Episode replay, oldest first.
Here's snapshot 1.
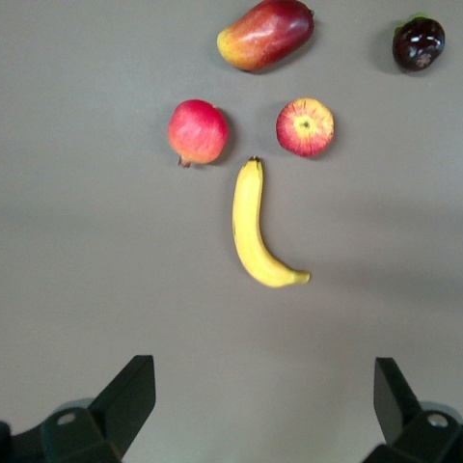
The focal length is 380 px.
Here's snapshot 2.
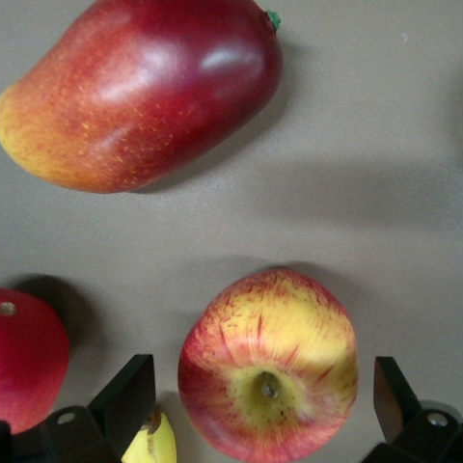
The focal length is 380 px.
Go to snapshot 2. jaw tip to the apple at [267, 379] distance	1.0 in
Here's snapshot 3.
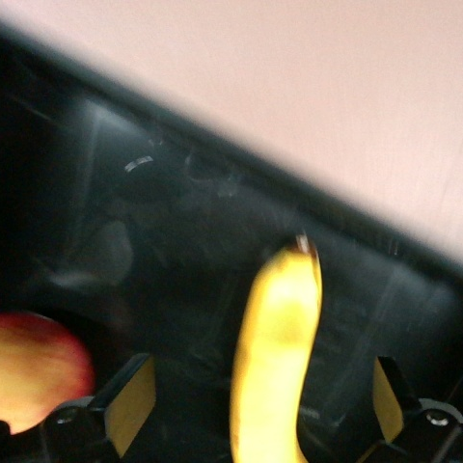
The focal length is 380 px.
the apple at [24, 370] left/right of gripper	left
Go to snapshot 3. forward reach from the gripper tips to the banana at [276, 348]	0.7 in
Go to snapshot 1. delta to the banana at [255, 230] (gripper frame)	left by 1.3 in, up by 1.5 in, forward by 14.0 in
